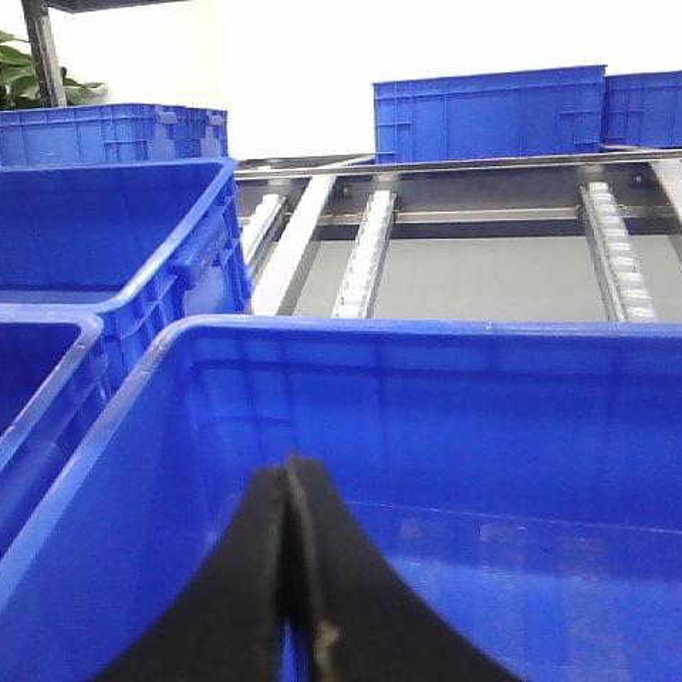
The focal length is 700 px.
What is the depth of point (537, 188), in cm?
105.0
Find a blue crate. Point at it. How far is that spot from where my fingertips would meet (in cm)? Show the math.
Where the fingertips would meet: at (291, 516), depth ≈ 11.7 cm
Blue crate: at (523, 112), depth ≈ 136.5 cm
Forward = object depth − fingertip depth = 136.5 − 11.7 = 124.8 cm
Right of the fingertips ≈ 48.1 cm
Down from the fingertips ≈ -44.3 cm
Total distance = √(forward² + right² + down²) = √(124.8² + 48.1² + (-44.3)²) = 140.9 cm
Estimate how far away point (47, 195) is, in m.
0.836
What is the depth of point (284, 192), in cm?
112.1
